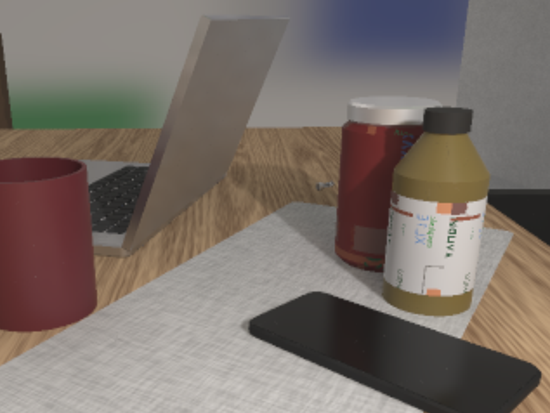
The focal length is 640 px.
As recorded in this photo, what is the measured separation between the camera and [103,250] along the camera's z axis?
537 millimetres

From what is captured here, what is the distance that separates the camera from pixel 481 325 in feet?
1.419

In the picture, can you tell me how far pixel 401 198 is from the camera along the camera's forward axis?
1.431ft

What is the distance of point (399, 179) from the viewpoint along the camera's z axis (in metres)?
0.436

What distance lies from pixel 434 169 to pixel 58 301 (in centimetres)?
25.6

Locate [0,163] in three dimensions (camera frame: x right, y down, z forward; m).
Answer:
(-0.192, -0.030, 0.437)

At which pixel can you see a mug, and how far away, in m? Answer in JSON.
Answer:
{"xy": [30, 242], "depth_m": 0.385}

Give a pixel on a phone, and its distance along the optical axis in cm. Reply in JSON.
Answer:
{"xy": [401, 360], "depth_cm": 36.5}

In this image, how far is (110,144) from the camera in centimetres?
104.2

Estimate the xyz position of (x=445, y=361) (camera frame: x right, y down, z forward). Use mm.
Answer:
(95, 88, 365)

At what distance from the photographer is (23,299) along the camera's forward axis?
39.3 centimetres

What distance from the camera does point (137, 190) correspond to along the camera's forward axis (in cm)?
70.9

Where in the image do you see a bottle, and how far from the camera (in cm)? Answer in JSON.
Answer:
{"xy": [436, 217], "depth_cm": 42.4}

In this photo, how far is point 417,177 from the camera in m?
0.424
